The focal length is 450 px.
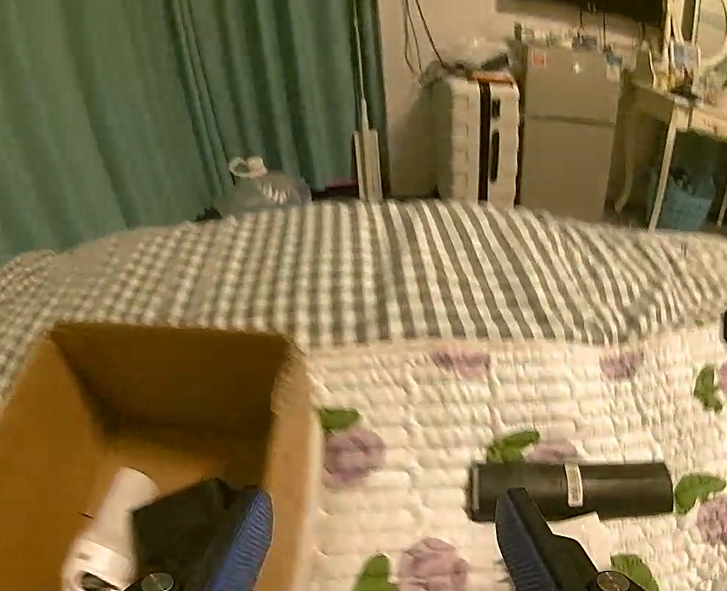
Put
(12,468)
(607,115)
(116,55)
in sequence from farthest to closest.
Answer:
(607,115)
(116,55)
(12,468)

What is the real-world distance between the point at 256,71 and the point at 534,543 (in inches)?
87.43

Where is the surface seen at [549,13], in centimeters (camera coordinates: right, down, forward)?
(78.2, -129.9, 158.4)

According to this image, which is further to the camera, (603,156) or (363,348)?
(603,156)

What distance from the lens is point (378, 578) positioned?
222 mm

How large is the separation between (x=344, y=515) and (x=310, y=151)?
2086mm

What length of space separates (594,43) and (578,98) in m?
0.272

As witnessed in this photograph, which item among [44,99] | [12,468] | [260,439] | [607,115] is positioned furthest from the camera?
[607,115]

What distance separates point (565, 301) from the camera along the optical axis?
362mm

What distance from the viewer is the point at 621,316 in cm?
36.8

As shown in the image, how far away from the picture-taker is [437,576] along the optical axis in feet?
0.728

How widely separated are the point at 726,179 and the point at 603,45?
98.3 centimetres

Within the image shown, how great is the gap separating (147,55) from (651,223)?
228.2 centimetres

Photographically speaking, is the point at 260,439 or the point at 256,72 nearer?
the point at 260,439

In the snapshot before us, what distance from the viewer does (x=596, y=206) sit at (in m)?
1.765

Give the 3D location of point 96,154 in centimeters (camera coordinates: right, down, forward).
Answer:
(-88.6, -51.4, 126.9)

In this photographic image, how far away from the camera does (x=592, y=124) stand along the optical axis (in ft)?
5.082

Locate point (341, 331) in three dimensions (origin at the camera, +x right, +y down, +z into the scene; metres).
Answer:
(-0.017, 0.028, 0.348)

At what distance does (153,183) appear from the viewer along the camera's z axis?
65.47 inches

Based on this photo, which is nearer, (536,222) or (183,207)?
(536,222)

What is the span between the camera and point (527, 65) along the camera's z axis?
1438 millimetres

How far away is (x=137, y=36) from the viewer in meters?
1.455

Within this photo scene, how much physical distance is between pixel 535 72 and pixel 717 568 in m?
1.677
